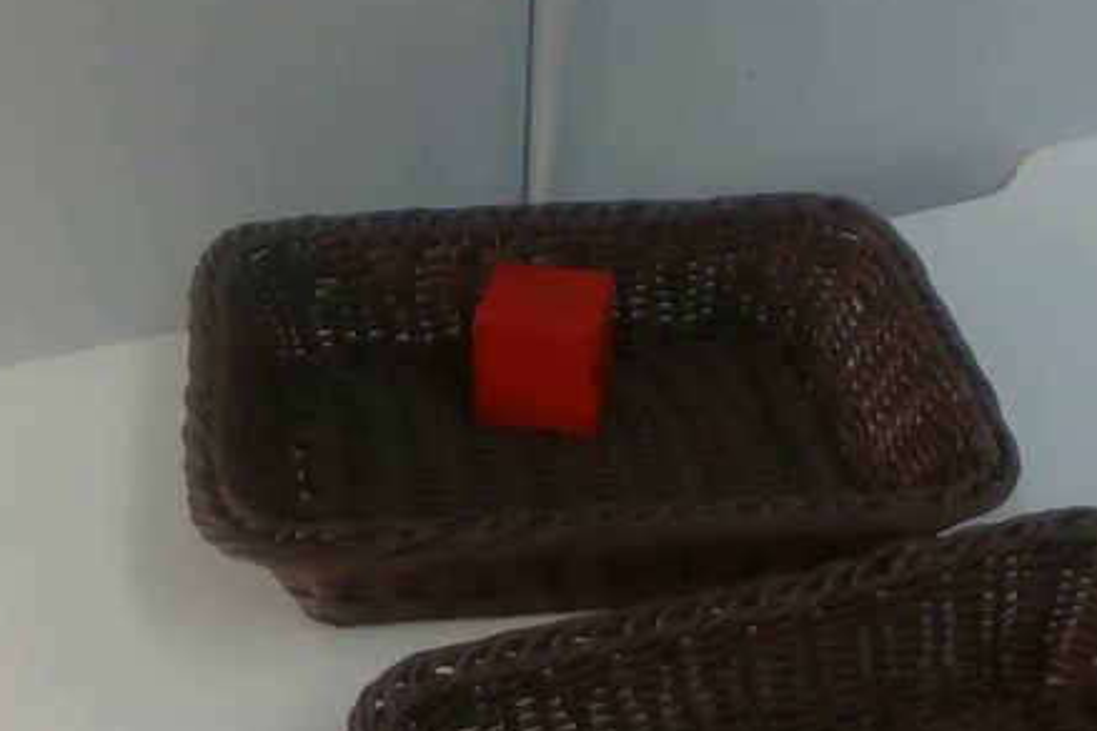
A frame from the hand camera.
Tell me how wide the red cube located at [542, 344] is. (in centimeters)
5.4 cm
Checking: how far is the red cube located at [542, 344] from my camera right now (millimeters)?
591 mm
